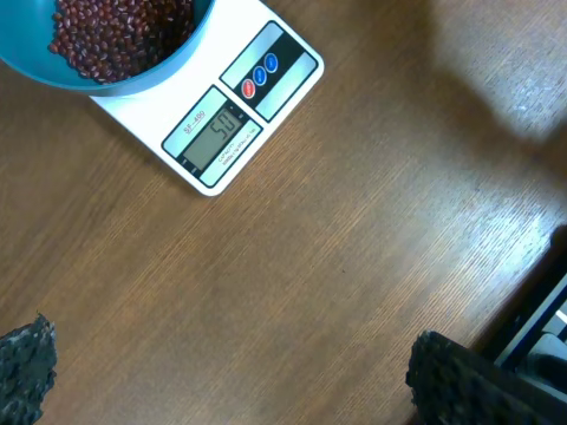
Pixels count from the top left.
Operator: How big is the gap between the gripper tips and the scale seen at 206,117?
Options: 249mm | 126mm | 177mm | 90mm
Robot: 249mm
